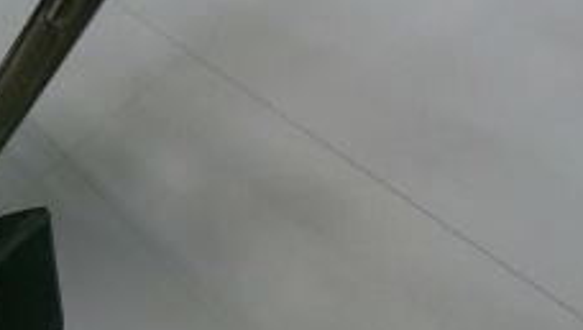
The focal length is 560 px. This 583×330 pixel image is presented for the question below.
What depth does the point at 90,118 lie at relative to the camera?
317 millimetres

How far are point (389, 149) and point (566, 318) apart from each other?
0.099m

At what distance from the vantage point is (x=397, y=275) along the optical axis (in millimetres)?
216

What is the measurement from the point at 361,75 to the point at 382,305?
0.398ft

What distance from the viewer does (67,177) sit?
0.294 meters

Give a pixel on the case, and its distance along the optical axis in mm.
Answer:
(52, 34), 133 mm

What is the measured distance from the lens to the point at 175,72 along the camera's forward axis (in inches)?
12.61

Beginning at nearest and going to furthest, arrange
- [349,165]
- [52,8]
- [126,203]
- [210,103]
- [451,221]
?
1. [52,8]
2. [451,221]
3. [349,165]
4. [126,203]
5. [210,103]

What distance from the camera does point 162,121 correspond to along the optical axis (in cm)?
30.0

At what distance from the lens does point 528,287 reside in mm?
201

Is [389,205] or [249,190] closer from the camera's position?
[389,205]

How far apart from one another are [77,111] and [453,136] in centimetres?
21.1

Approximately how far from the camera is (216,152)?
0.278 metres

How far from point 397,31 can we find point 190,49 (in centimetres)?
11.9

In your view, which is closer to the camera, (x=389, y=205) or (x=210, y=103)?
(x=389, y=205)

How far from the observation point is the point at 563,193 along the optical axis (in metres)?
0.219

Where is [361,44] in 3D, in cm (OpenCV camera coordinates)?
(3.6, -6.2, 29.4)

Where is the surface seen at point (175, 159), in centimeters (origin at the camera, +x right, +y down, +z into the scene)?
(-5.9, -0.2, 28.2)
